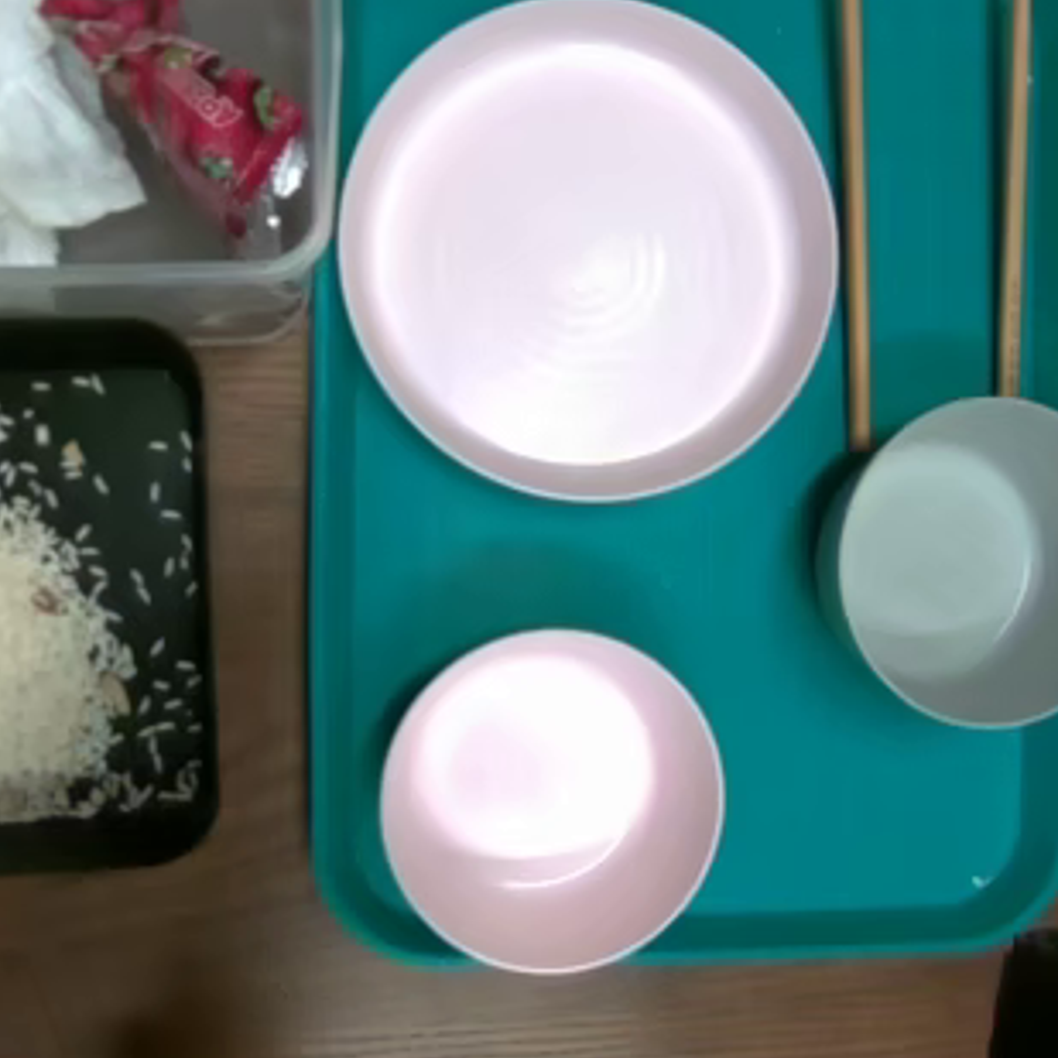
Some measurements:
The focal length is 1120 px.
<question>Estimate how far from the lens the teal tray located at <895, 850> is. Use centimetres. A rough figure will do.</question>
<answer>roughly 45cm</answer>
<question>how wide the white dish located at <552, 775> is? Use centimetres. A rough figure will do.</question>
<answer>roughly 12cm</answer>
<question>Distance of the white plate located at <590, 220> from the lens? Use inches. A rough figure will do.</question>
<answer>roughly 17in</answer>
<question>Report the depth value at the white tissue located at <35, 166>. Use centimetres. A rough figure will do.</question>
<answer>roughly 38cm</answer>
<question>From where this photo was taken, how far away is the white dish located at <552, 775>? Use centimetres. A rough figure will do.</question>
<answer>roughly 42cm</answer>
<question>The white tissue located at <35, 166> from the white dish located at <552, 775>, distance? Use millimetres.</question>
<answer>roughly 282mm</answer>
